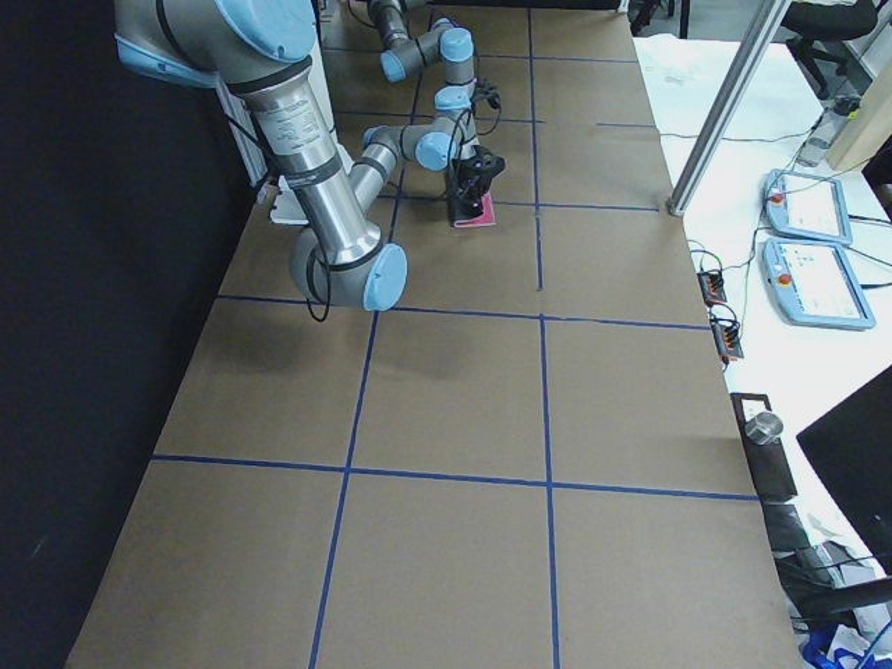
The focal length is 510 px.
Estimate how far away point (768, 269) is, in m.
1.439
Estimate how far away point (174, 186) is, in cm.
119.7
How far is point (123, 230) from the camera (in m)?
1.012
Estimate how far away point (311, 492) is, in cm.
99.6
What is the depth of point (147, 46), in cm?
63.2
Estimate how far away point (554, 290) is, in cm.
128.3
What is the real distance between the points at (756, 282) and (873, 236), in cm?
44.5
